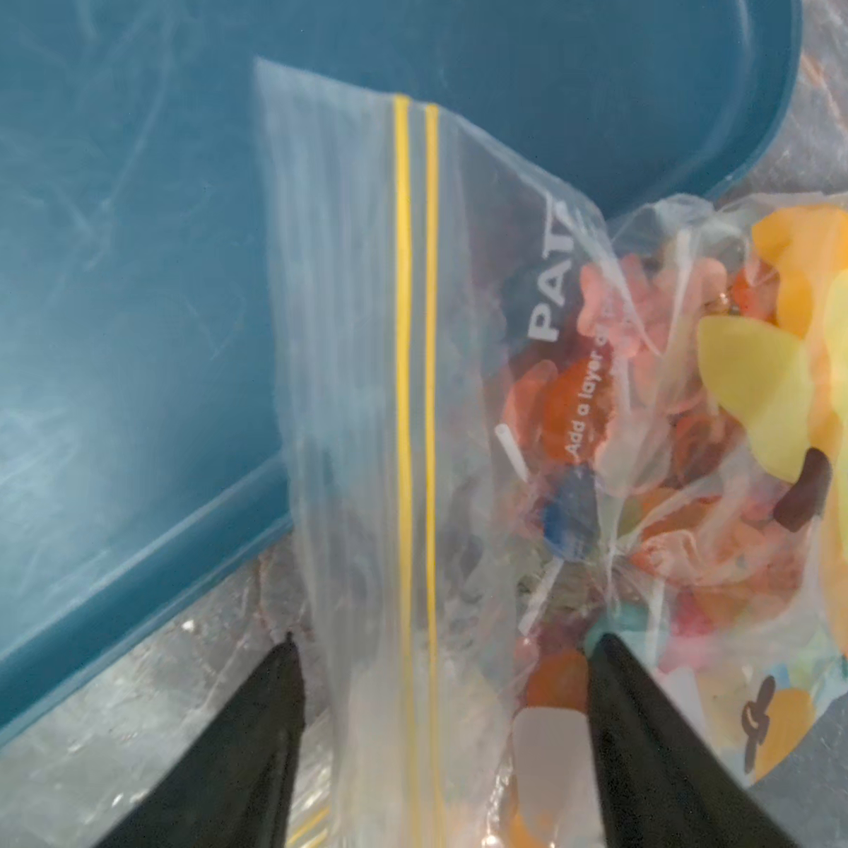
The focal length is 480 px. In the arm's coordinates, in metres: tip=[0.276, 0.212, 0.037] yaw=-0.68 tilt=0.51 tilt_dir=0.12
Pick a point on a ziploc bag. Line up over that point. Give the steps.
Ziploc bag: pixel (603, 428)
Spot straight below the gripper: (405, 617)
Gap right in the picture: about 0.033 m
Gap up in the picture: about 0.047 m
Picture right, in the arm's axes = (cos(yaw), sin(yaw)) = (cos(-0.68), sin(-0.68)) = (0.778, -0.629)
Picture up, in the arm's axes = (-sin(yaw), cos(yaw)) = (0.629, 0.778)
Move = gap right * picture right + gap up * picture up = 0.033 * (0.778, -0.629) + 0.047 * (0.629, 0.778) = (0.055, 0.016) m
Target = tip + move = (0.276, 0.212) + (0.055, 0.016) = (0.331, 0.228) m
Length of the move = sqrt(0.055^2 + 0.016^2) = 0.057 m
Already lined up (within 0.02 m)? 0.057 >= 0.02, so no
